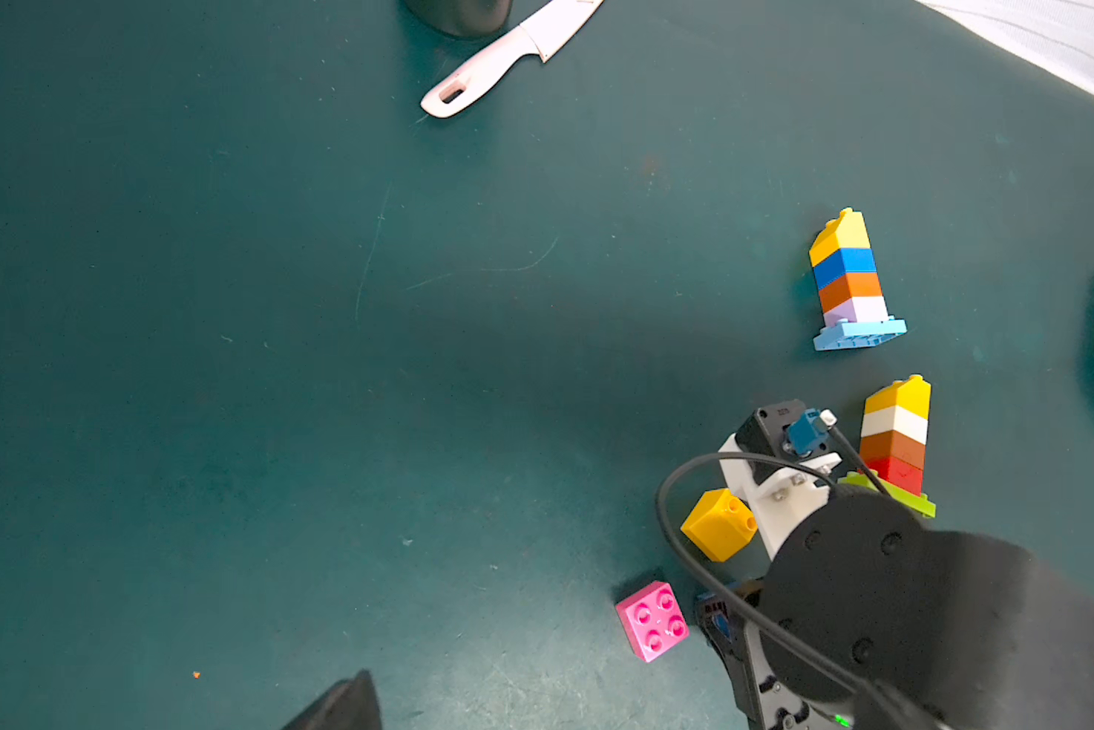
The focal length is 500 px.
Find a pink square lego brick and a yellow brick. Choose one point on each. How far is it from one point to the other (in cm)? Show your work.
Pink square lego brick: pixel (654, 626), depth: about 29.3 cm
Yellow brick: pixel (719, 527), depth: about 30.6 cm
Offset across the image: about 6.6 cm
Depth offset = 30.6 - 29.3 = 1.3 cm
Total distance = sqrt(offset across the image^2 + depth offset^2) = sqrt(6.6^2 + 1.3^2) = 6.7 cm
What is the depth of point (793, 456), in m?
0.242
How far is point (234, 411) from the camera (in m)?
0.260
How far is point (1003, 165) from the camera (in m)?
0.507
